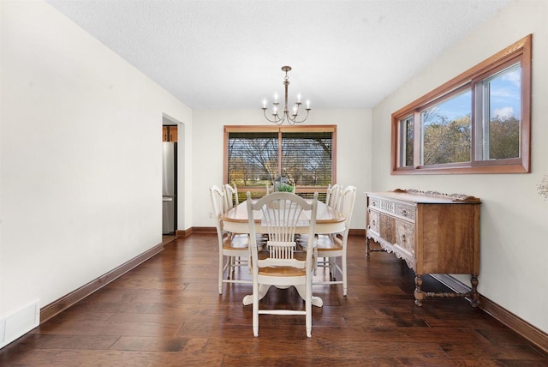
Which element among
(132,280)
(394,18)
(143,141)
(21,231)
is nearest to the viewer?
(21,231)

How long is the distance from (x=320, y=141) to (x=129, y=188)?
3473 mm

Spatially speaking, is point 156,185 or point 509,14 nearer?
point 509,14

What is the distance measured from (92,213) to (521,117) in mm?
3667

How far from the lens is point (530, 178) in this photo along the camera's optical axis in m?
1.97

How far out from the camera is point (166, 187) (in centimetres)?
530

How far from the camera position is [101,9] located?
230cm

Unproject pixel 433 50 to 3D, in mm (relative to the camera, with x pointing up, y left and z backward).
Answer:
(1377, -1651, -2955)

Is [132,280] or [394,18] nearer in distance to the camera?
[394,18]

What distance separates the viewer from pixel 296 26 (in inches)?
97.5

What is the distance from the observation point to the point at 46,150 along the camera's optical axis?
218 centimetres

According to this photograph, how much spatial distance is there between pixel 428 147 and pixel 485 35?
1446mm

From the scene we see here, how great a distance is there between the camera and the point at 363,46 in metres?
2.87

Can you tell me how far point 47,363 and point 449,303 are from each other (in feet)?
9.85

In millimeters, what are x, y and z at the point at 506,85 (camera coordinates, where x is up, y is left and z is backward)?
(795, -1886, -2318)

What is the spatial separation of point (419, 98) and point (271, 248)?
2.85 m

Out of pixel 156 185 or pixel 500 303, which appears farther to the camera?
pixel 156 185

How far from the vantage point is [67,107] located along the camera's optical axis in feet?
7.88

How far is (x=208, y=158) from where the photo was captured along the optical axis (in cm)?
558

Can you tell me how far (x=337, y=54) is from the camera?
304 cm

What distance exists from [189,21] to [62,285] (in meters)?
2.45

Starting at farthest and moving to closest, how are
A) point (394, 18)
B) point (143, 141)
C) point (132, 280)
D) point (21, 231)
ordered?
1. point (143, 141)
2. point (132, 280)
3. point (394, 18)
4. point (21, 231)

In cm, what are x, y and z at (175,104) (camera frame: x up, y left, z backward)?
(134, 166, -483)
